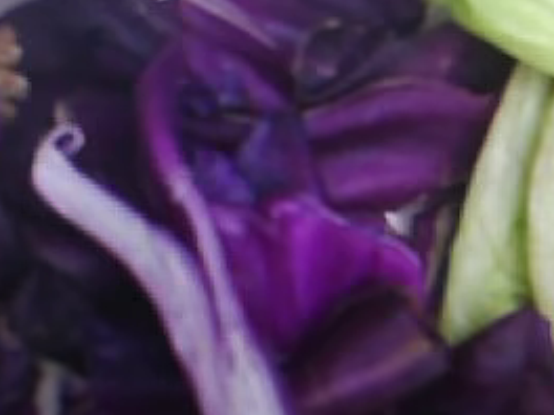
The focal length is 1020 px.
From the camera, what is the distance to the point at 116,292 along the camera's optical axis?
0.116 metres

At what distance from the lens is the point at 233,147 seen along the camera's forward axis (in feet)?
0.389

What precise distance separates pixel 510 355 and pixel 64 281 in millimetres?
54

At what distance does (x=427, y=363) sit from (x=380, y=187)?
2.7 cm

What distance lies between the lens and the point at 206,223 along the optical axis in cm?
10.9

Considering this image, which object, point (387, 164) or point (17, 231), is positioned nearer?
point (17, 231)

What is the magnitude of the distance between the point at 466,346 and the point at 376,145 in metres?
0.027

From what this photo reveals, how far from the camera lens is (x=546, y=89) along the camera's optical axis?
126mm

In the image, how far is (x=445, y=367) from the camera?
11.9cm

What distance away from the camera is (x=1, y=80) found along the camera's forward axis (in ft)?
0.378

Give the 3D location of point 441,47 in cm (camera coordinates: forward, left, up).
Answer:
(12.7, -2.0, 1.9)

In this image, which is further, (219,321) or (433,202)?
(433,202)

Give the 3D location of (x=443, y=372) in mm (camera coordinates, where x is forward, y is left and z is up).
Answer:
(119, -19, -19)

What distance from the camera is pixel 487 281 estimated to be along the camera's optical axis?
0.416 ft

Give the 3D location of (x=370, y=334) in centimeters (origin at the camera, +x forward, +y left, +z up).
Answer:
(11.4, -1.0, -1.4)

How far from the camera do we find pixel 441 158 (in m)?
0.132

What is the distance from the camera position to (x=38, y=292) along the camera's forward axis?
0.113 meters

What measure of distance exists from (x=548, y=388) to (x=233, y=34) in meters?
0.056

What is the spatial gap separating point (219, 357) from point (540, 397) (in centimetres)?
4.3
